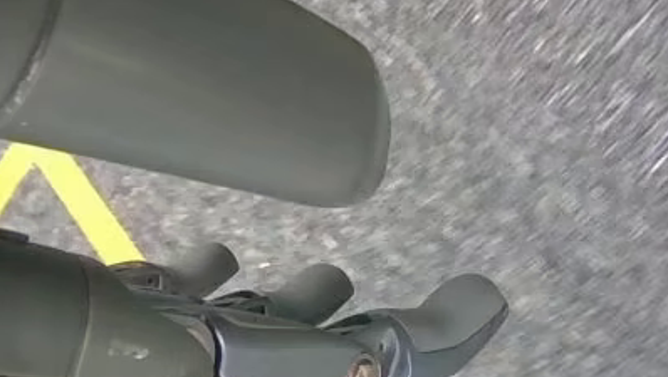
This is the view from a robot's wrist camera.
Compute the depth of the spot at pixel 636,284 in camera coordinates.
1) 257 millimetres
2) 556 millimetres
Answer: 1)
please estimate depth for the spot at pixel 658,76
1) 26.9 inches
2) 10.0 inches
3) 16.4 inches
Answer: 2)
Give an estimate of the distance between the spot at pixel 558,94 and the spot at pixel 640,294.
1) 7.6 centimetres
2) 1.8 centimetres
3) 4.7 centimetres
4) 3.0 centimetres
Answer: 1)
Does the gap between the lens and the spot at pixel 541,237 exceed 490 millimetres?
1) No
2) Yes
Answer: 1)
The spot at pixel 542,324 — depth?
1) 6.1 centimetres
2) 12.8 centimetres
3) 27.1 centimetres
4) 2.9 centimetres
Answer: 3)
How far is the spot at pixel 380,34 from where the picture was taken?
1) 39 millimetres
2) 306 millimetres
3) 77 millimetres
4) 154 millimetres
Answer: 2)
